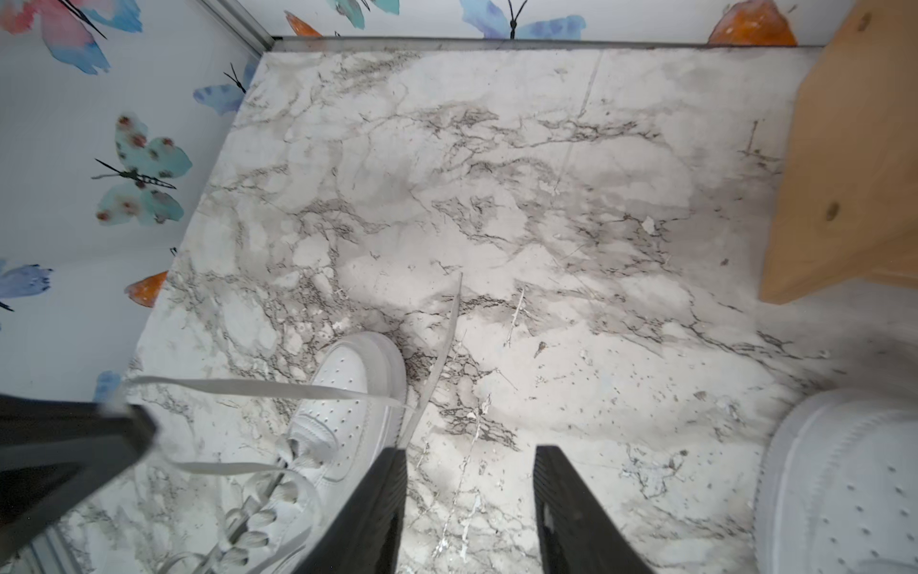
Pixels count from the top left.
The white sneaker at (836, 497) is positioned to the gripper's right.
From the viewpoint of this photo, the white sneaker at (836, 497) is 15 centimetres away.
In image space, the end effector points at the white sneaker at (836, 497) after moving down.
